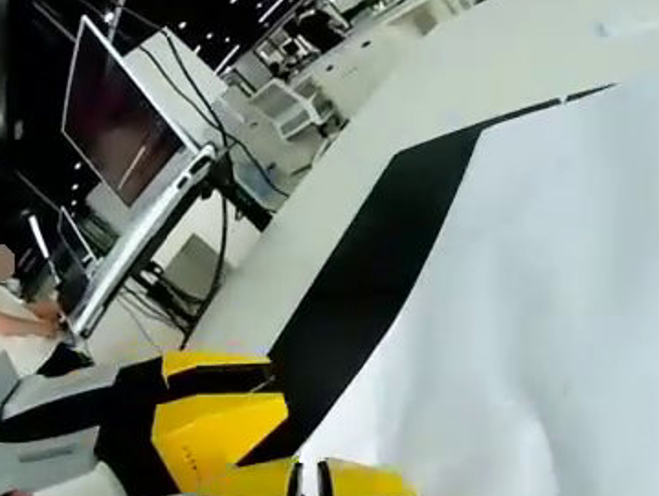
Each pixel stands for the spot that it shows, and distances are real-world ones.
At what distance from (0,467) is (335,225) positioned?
0.33 m

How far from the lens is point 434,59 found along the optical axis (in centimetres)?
61.6

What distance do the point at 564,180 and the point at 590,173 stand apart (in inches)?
0.67

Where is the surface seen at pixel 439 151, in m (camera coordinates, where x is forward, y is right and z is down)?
(0.331, 0.099, -0.087)

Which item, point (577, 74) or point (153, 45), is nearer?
point (577, 74)

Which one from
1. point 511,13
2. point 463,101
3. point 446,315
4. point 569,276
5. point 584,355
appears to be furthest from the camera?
point 511,13

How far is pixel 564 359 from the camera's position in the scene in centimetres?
12.0

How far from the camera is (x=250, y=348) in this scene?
12.18 inches

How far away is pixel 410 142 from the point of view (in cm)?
39.5

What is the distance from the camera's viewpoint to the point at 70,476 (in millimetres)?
85

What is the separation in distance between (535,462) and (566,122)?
0.727 feet

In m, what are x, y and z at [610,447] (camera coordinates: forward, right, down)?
(0.084, 0.088, 0.056)

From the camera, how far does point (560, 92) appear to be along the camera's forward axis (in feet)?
0.86

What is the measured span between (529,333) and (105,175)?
2.285 feet

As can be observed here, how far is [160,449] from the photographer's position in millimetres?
103

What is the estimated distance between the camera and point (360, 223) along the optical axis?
33.6 centimetres

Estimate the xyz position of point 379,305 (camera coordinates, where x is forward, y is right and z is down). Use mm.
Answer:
(232, 30, 35)

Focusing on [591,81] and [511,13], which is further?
[511,13]

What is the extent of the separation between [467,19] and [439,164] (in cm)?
64.3

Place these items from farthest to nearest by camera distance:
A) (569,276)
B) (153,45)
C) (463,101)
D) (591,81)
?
(153,45), (463,101), (591,81), (569,276)

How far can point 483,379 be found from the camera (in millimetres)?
141

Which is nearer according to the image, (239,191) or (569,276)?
(569,276)

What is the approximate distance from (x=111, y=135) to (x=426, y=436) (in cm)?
56.6
